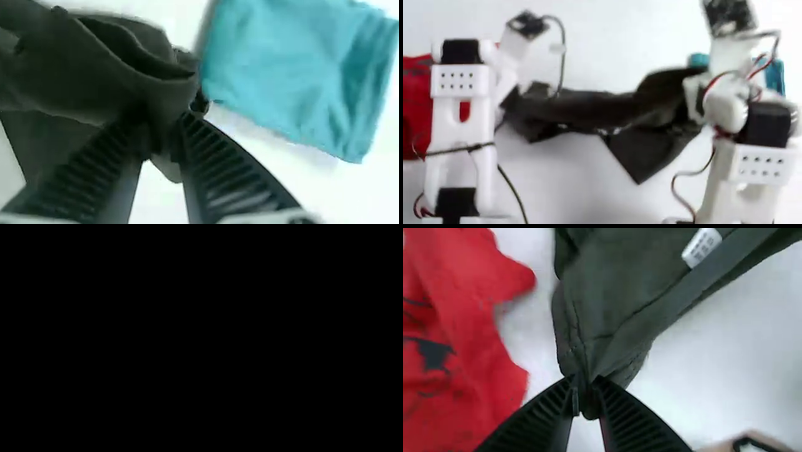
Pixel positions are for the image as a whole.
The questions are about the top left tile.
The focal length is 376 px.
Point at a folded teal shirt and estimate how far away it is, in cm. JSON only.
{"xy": [296, 59], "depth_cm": 32.9}
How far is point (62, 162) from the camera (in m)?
0.098
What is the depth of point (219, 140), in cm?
11.2
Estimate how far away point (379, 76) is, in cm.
32.7
